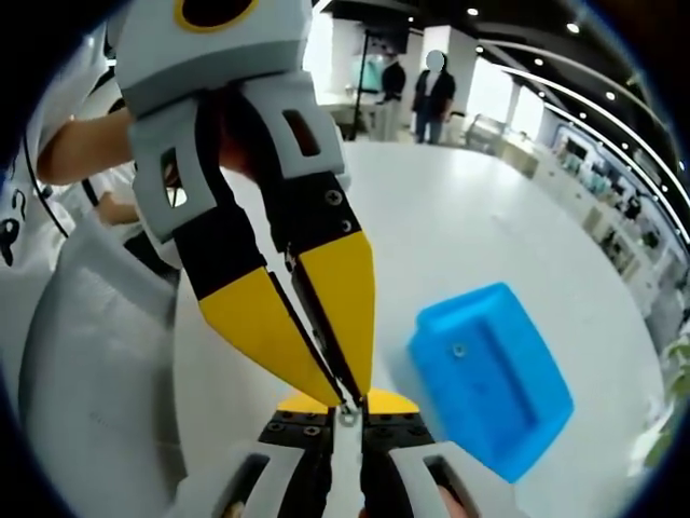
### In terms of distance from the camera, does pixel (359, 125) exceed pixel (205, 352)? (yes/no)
Yes

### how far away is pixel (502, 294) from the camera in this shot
About 8.1 in

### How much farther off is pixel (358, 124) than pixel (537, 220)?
About 53.9 in

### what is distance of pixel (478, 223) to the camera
About 15.0 in

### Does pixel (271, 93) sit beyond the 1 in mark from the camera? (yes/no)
Yes

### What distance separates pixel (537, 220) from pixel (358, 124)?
About 75.1 in

